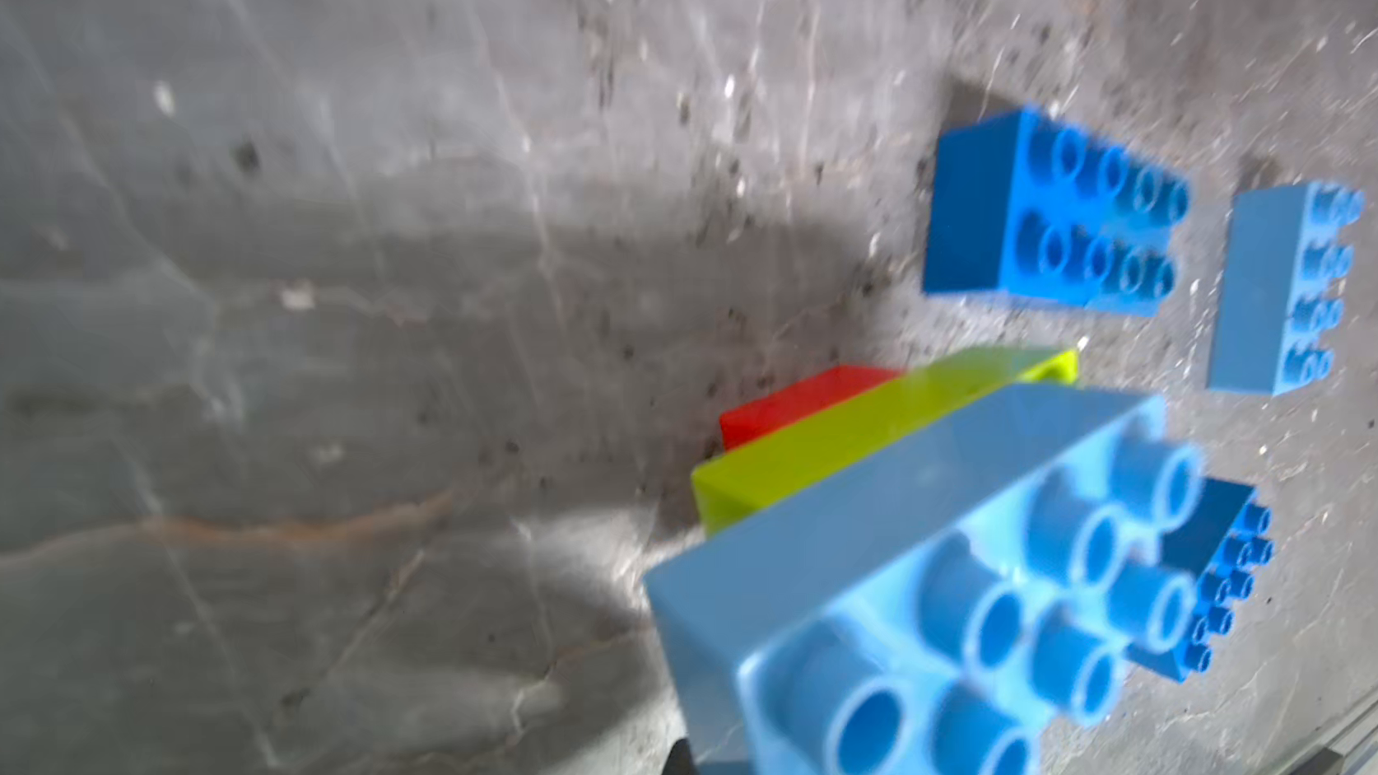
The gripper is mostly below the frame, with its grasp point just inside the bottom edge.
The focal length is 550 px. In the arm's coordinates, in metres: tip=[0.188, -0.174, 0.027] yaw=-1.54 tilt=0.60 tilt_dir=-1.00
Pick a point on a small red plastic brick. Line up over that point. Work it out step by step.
Small red plastic brick: pixel (839, 384)
Where the gripper would land: (669, 718)
Error right in the image ≈ 0.031 m
Error up in the image ≈ 0.061 m
Image right, in the arm's axes = (cos(yaw), sin(yaw)) = (cos(-1.54), sin(-1.54)) = (0.031, -1.000)
Image up, in the arm's axes = (-sin(yaw), cos(yaw)) = (1.000, 0.031)
Move = error right × image right + error up × image up = 0.031 × (0.031, -1.000) + 0.061 × (1.000, 0.031) = (0.062, -0.029) m
New position = tip + move = (0.188, -0.174) + (0.062, -0.029) = (0.250, -0.203) m
Length of the move = √(0.062² + (-0.029)²) = 0.068 m
Already lined up (within 0.02 m)? 0.068 ≥ 0.02, so no
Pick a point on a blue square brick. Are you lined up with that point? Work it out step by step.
Blue square brick: pixel (1053, 216)
Where the gripper would land: (669, 718)
Error right in the image ≈ 0.076 m
Error up in the image ≈ 0.092 m
Image right, in the arm's axes = (cos(yaw), sin(yaw)) = (cos(-1.54), sin(-1.54)) = (0.031, -1.000)
Image up, in the arm's axes = (-sin(yaw), cos(yaw)) = (1.000, 0.031)
Move = error right × image right + error up × image up = 0.076 × (0.031, -1.000) + 0.092 × (1.000, 0.031) = (0.094, -0.073) m
New position = tip + move = (0.188, -0.174) + (0.094, -0.073) = (0.282, -0.247) m
Length of the move = √(0.094² + (-0.073)²) = 0.119 m
Lined up (within 0.02 m)? 0.119 ≥ 0.02, so no
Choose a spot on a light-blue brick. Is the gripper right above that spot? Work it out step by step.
Light-blue brick: pixel (1288, 257)
Where the gripper would land: (669, 718)
Error right in the image ≈ 0.215 m
Error up in the image ≈ 0.094 m
Image right, in the arm's axes = (cos(yaw), sin(yaw)) = (cos(-1.54), sin(-1.54)) = (0.031, -1.000)
Image up, in the arm's axes = (-sin(yaw), cos(yaw)) = (1.000, 0.031)
Move = error right × image right + error up × image up = 0.215 × (0.031, -1.000) + 0.094 × (1.000, 0.031) = (0.101, -0.212) m
New position = tip + move = (0.188, -0.174) + (0.101, -0.212) = (0.289, -0.386) m
Length of the move = √(0.101² + (-0.212)²) = 0.235 m
Lined up (within 0.02 m)? 0.235 ≥ 0.02, so no
